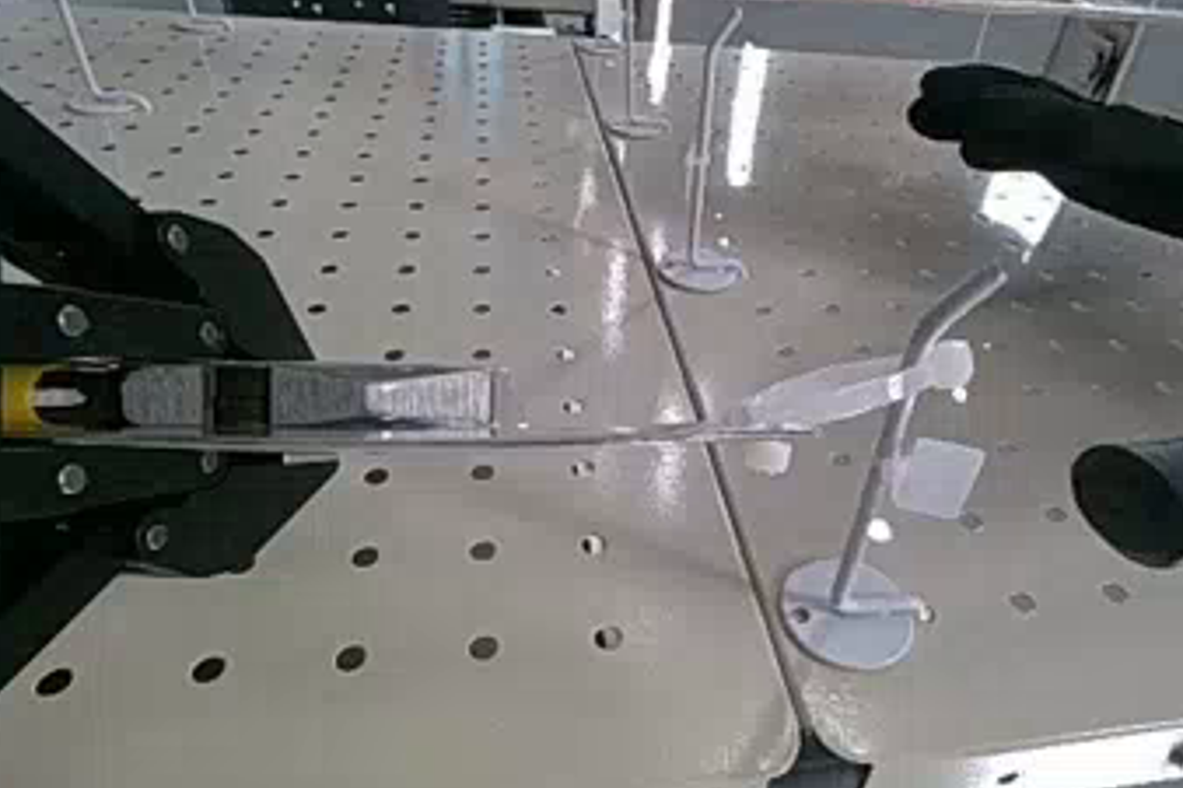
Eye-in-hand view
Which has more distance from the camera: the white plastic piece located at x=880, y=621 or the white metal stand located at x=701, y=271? the white metal stand
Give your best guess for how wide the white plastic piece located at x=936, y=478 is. about 14 millimetres
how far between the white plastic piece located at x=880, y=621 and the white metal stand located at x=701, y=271 about 175 millimetres
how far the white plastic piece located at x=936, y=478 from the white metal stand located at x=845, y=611 about 55 millimetres
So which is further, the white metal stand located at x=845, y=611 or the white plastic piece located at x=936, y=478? the white metal stand
